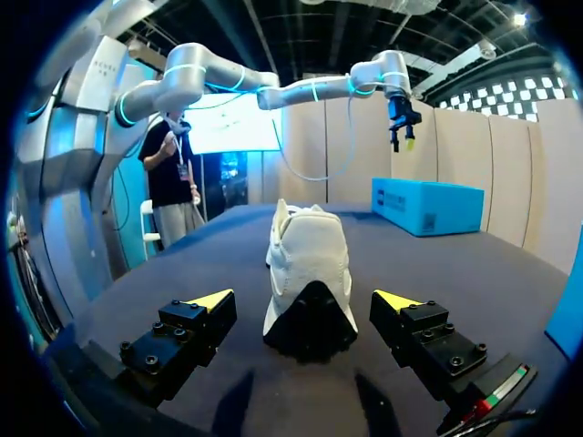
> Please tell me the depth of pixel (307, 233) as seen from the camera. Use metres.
0.133 metres
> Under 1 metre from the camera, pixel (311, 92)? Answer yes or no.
yes
